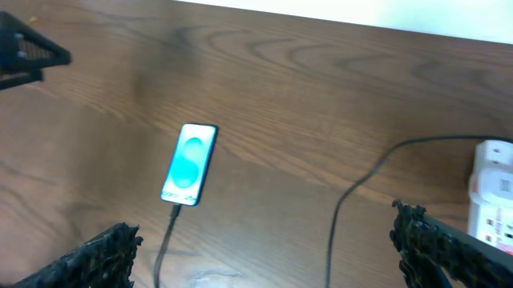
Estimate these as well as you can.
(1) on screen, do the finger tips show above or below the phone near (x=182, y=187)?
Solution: below
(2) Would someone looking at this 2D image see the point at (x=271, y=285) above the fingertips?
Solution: no
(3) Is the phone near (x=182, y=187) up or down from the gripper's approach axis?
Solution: down
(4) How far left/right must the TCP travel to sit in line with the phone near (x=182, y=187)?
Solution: left by 13.4 centimeters
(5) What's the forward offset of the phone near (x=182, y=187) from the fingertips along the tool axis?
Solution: 32.7 centimeters
